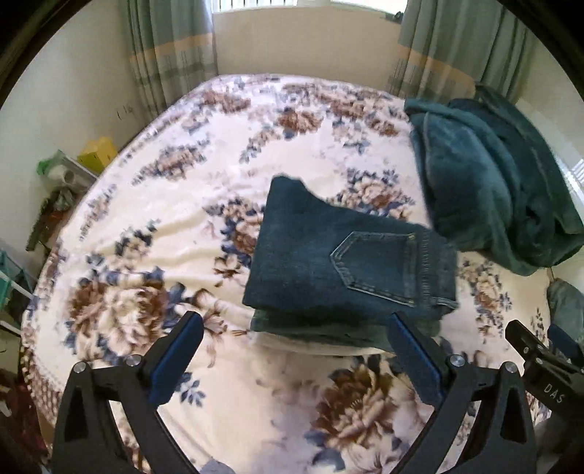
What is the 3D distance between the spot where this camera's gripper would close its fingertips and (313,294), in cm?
13.7

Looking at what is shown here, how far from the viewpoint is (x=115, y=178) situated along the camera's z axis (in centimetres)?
54.4

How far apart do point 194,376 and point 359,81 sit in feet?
5.111

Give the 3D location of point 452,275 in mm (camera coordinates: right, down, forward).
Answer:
(243, 45, 280)

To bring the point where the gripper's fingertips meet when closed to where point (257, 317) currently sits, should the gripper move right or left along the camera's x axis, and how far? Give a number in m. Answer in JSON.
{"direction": "left", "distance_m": 0.050}

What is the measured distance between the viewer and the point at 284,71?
3.698 feet

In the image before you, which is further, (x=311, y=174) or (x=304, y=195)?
(x=311, y=174)

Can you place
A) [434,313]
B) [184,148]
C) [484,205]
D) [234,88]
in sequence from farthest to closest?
[234,88] → [184,148] → [484,205] → [434,313]

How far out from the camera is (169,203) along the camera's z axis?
1.496 feet

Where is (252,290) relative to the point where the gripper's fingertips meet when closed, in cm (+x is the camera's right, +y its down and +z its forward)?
(-4.9, 1.8, 12.9)

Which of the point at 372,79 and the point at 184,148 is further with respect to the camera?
the point at 372,79

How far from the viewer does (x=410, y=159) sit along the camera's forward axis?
60.7 cm

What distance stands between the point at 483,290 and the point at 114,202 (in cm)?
99.2

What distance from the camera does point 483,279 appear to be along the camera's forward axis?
0.405 metres

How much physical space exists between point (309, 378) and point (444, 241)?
30.0cm

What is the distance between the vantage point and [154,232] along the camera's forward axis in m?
0.412

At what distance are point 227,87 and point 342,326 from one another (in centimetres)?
113.8

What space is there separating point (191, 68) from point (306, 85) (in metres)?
0.906

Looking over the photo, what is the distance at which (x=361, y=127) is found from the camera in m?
0.679

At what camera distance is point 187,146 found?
58.5 centimetres

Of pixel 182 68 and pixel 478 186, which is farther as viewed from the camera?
pixel 182 68

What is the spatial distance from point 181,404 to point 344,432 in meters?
0.253

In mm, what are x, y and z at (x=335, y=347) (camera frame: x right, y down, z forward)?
(62, 154, 311)

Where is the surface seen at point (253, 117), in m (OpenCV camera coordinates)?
(-0.140, -0.439, 0.677)

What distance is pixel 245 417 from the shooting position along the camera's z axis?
0.834 feet

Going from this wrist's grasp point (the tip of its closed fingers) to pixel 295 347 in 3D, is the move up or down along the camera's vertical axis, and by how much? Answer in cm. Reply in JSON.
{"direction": "down", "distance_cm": 11.9}

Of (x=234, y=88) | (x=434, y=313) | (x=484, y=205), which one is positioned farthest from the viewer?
(x=234, y=88)
